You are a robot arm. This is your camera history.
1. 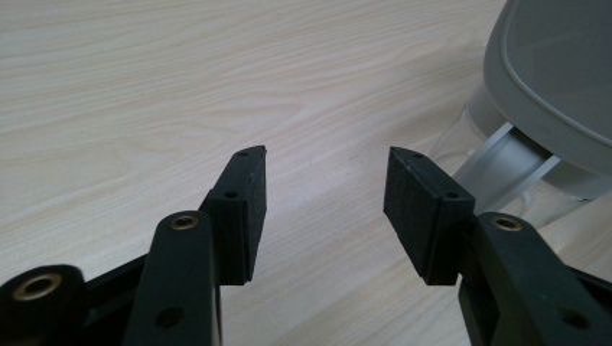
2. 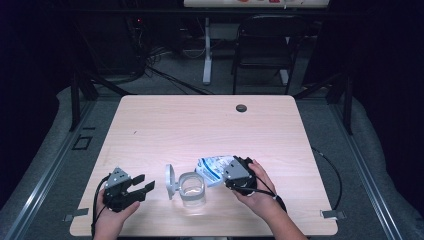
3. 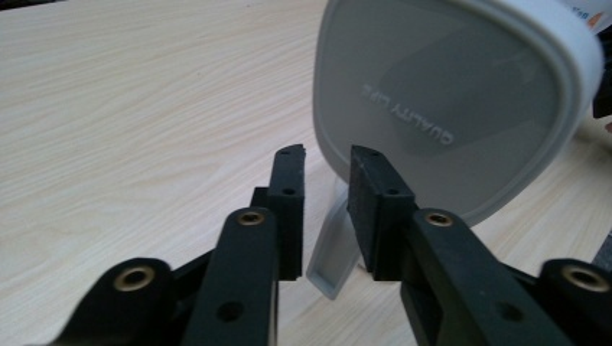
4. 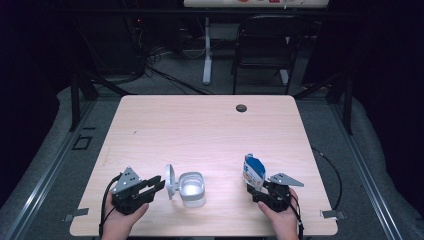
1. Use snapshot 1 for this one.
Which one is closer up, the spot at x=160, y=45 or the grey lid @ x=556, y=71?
In the depth comparison of the spot at x=160, y=45 and the grey lid @ x=556, y=71, the closer one is the grey lid @ x=556, y=71.
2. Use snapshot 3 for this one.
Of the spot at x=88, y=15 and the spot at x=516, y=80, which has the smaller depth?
Between the spot at x=88, y=15 and the spot at x=516, y=80, the one that comes first in depth is the spot at x=516, y=80.
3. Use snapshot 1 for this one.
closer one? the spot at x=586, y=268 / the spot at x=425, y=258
In the depth comparison of the spot at x=586, y=268 and the spot at x=425, y=258, the closer one is the spot at x=425, y=258.
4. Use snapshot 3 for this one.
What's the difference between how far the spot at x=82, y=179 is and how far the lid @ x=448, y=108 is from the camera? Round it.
Behind the lid @ x=448, y=108, at a greater camera distance, sits the spot at x=82, y=179, by 5 in.
